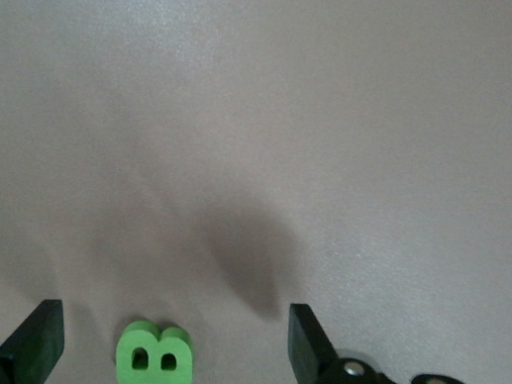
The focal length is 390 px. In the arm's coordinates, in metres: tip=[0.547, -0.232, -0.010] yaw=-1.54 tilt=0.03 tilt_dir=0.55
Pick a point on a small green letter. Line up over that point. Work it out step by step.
Small green letter: pixel (154, 359)
Spot straight below the gripper: (177, 321)
Gap right in the picture ≈ -0.008 m
Gap up in the picture ≈ -0.013 m
Picture right, in the arm's axes = (cos(yaw), sin(yaw)) = (cos(-1.54), sin(-1.54)) = (0.031, -1.000)
Picture up, in the arm's axes = (-sin(yaw), cos(yaw)) = (1.000, 0.031)
Move = gap right * picture right + gap up * picture up = -0.008 * (0.031, -1.000) + (-0.013) * (1.000, 0.031) = (-0.013, 0.008) m
New position = tip + move = (0.547, -0.232) + (-0.013, 0.008) = (0.534, -0.224) m
Length of the move = sqrt((-0.013)^2 + 0.008^2) = 0.015 m
Lined up to begin with (within 0.02 m)? 0.015 < 0.02, so yes
